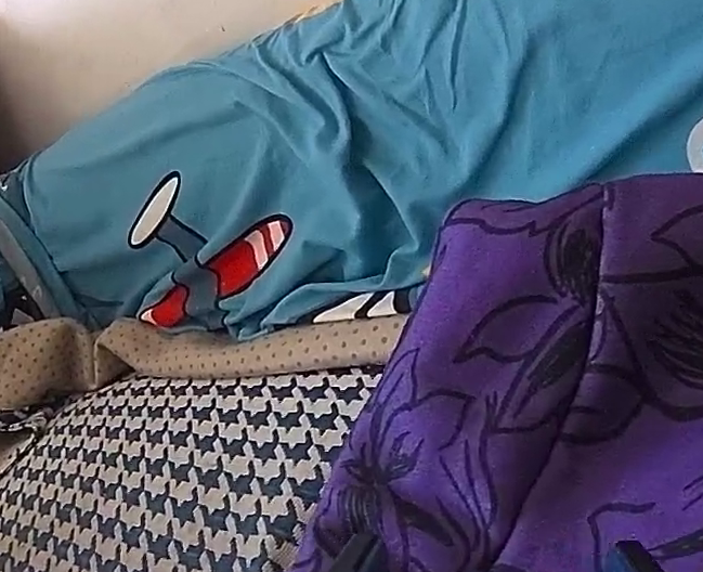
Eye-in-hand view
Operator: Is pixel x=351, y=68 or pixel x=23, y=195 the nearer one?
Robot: pixel x=351, y=68
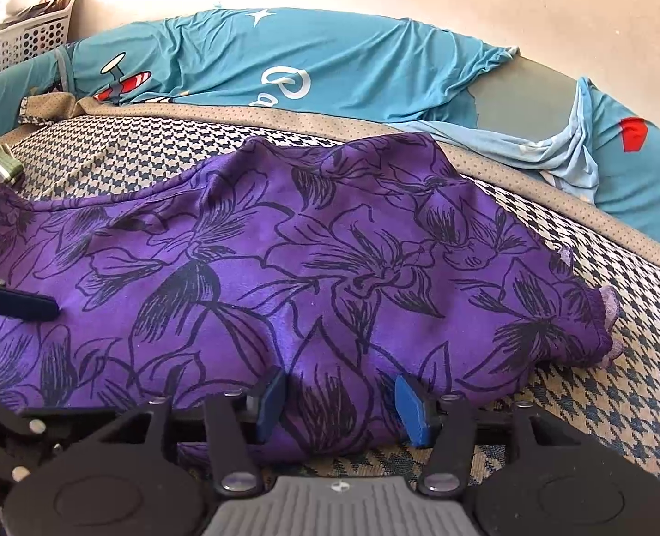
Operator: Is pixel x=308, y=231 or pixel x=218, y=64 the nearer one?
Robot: pixel x=308, y=231
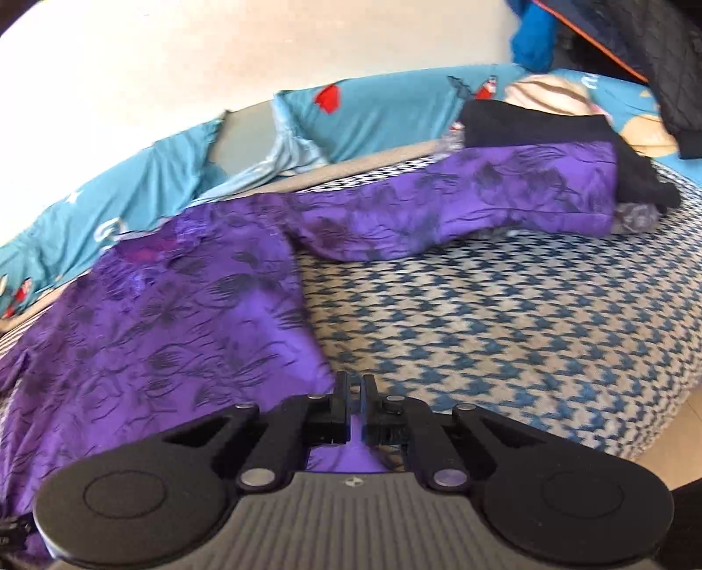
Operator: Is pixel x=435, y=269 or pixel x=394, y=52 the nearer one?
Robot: pixel x=435, y=269
